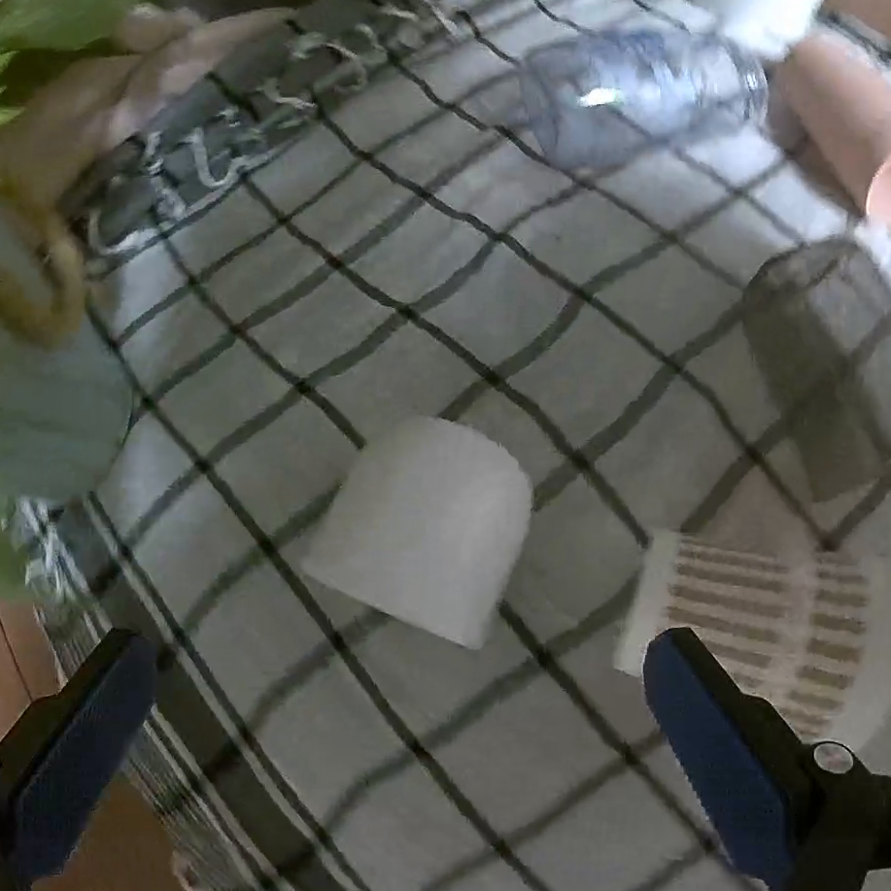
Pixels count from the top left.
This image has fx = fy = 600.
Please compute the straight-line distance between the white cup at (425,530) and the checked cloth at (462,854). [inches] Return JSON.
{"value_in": 5.4}
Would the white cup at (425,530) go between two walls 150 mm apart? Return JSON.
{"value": true}
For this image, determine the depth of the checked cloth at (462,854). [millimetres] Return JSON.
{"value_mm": 200}
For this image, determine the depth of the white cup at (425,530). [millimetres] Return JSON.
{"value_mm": 185}
